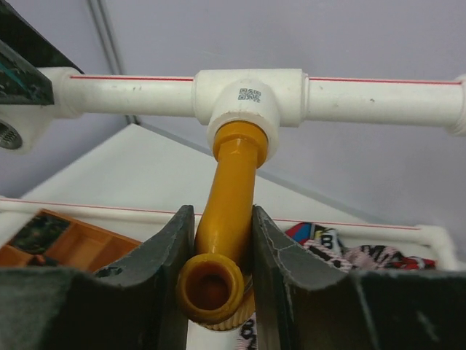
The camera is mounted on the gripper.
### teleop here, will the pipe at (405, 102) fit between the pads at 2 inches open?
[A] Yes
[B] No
A

